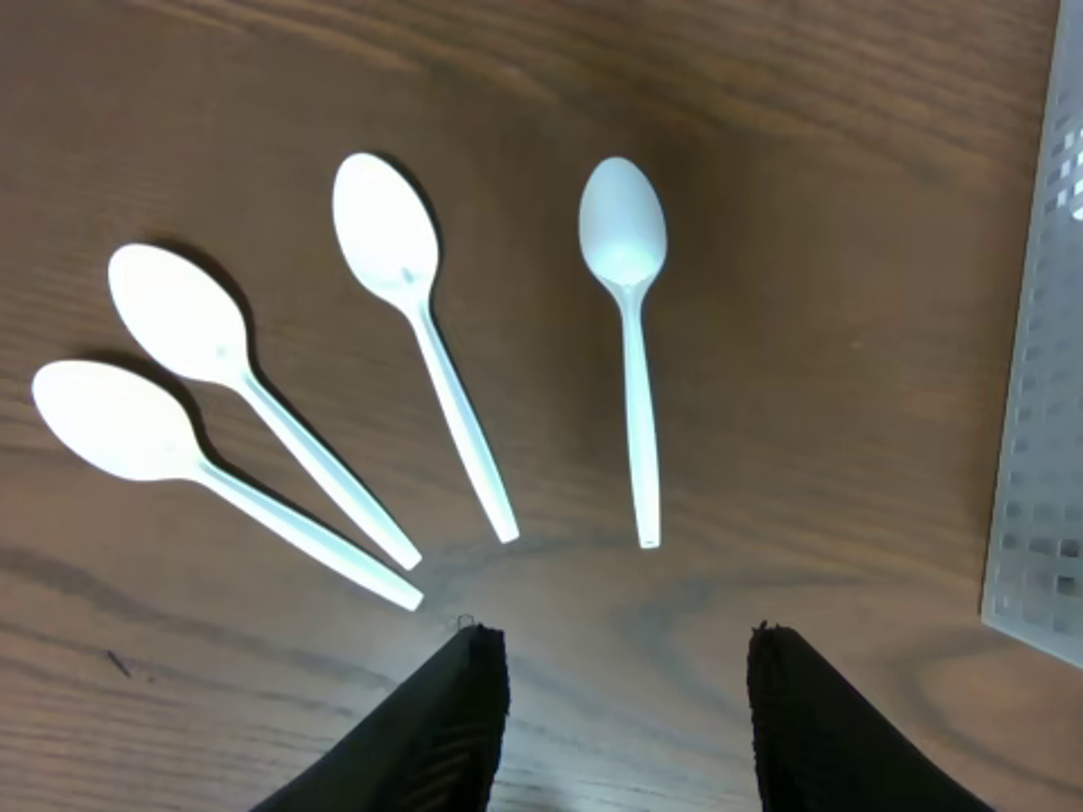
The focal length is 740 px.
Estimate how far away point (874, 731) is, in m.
0.066
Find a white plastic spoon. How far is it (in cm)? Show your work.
Location: (179, 312)
Edges: (117, 252), (421, 555)
Apparent size = sqrt((421 - 117)**2 + (555 - 252)**2) = 429 px
Actual size ~ 17.2 cm
Depth = focal length * actual size / apparent size = 740 * 17.2 / 429 = 29.7 cm
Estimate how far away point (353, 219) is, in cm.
30.4
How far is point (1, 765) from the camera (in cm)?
27.7
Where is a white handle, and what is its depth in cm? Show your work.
Location: (305, 533)
Edges: (198, 468), (417, 603)
Apparent size = sqrt((417 - 198)**2 + (603 - 468)**2) = 257 px
Actual size ~ 10.2 cm
Depth = focal length * actual size / apparent size = 740 * 10.2 / 257 = 29.4 cm
